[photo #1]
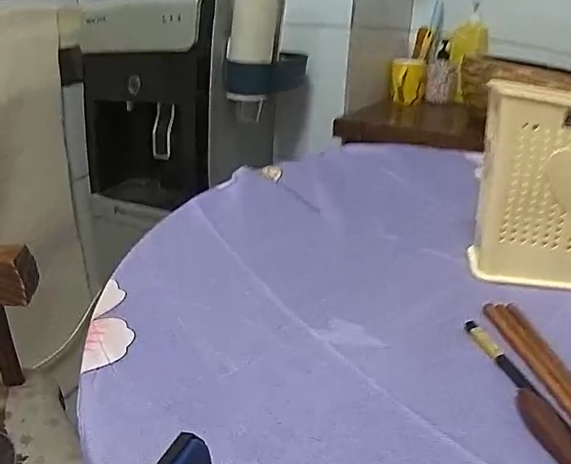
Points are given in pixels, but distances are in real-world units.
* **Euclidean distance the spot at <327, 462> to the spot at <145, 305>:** 0.187 m
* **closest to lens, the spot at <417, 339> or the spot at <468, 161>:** the spot at <417, 339>
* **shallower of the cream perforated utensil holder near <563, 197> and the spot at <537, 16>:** the cream perforated utensil holder near <563, 197>
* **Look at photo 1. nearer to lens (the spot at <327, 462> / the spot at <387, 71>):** the spot at <327, 462>
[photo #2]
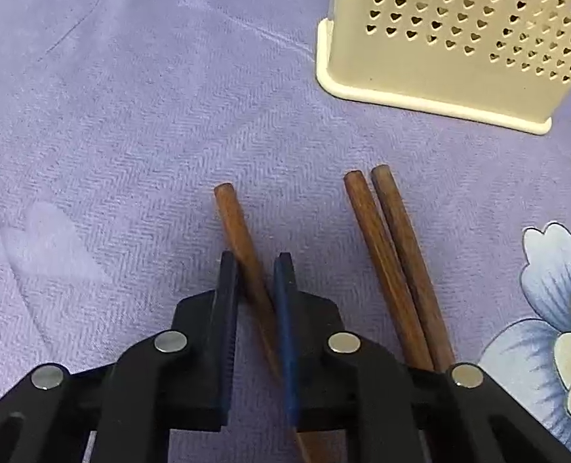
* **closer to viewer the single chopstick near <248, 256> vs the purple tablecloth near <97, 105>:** the single chopstick
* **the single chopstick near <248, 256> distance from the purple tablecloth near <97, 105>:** 0.095 m
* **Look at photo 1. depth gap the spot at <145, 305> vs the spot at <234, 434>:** 0.112 m
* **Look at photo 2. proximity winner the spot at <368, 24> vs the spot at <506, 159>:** the spot at <368, 24>
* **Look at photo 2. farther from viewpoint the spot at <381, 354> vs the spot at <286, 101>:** the spot at <286, 101>
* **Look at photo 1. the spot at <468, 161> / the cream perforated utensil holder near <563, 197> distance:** 0.335 m
